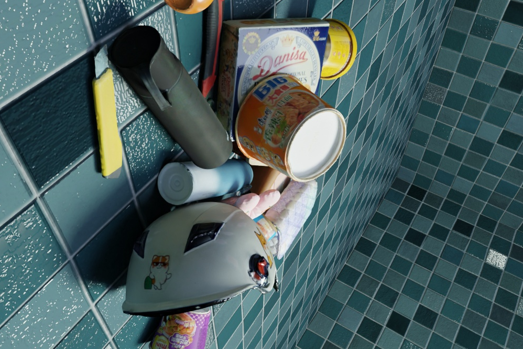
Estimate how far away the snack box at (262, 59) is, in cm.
77.3
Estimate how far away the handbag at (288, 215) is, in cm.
115.7
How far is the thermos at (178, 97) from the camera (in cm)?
61.5
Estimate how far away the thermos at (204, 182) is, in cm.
80.4
